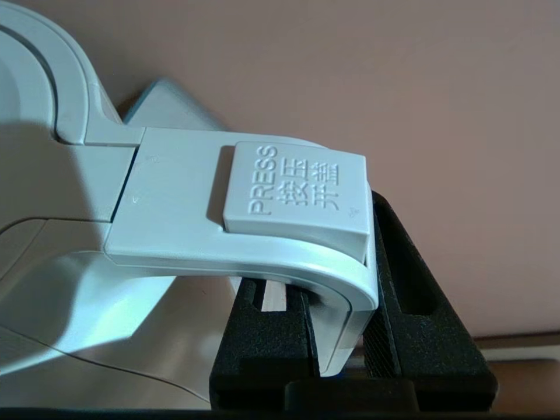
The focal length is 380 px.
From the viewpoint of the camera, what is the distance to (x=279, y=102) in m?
0.328

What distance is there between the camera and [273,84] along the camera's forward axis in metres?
0.314

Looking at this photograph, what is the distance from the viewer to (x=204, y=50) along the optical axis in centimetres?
30.5

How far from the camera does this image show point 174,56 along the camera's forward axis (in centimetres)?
31.5
